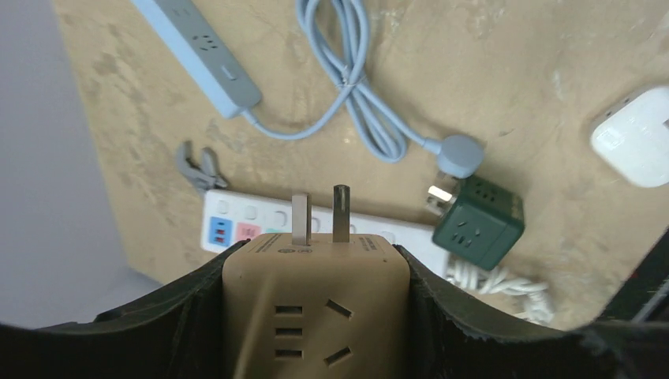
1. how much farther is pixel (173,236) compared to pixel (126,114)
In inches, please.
About 3.6 inches.
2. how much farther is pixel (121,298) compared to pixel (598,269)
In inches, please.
About 13.2 inches.
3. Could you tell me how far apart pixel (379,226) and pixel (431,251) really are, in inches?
About 2.3 inches.
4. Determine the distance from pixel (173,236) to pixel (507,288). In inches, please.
About 19.4 inches.
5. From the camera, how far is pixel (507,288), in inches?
About 12.3 inches.
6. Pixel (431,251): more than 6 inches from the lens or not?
Yep.
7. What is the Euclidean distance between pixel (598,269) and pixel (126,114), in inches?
About 22.9 inches.
